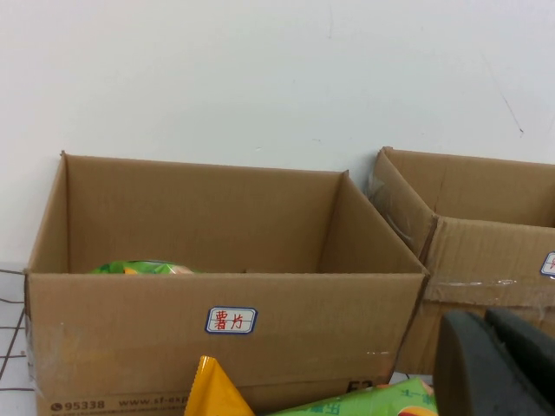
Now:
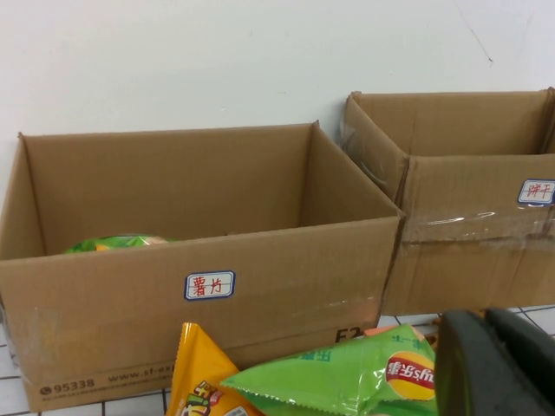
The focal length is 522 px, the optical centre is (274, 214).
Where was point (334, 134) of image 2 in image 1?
[362, 185]
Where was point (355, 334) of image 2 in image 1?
[366, 387]
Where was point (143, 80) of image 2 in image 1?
[186, 114]
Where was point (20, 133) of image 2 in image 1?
[63, 152]
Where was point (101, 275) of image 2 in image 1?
[130, 298]
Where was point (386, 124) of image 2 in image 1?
[414, 181]
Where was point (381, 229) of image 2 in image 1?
[405, 284]
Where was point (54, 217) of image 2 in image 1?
[83, 235]
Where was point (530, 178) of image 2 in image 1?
[553, 250]
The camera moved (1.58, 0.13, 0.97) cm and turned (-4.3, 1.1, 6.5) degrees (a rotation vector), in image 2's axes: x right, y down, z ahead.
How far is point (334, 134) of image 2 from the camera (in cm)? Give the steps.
In image 1: (362, 185)
Lens distortion: small
With the camera's turn undone = (362, 185) rotated by (4.3, -1.1, -6.5) degrees = (346, 136)
Disparity in x = 346 - 334 = 12 px
Pixels from centre = 346 - 274 = 72 px
Depth = (focal length · move right - pixels from centre · move ahead) / disparity = (522 · 1.58 - 72 · 0.97) / 12 = (824.76 - 69.84) / 12 = 754.92 / 12 = 62.9 cm
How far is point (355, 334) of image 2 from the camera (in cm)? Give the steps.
In image 1: (366, 387)
Lens distortion: small
With the camera's turn undone = (366, 387) rotated by (4.3, -1.1, -6.5) degrees = (370, 333)
Disparity in x = 370 - 355 = 15 px
Pixels from centre = 370 - 274 = 96 px
Depth = (focal length · move right - pixels from centre · move ahead) / disparity = (522 · 1.58 - 96 · 0.97) / 15 = (824.76 - 93.12) / 15 = 731.64 / 15 = 48.8 cm
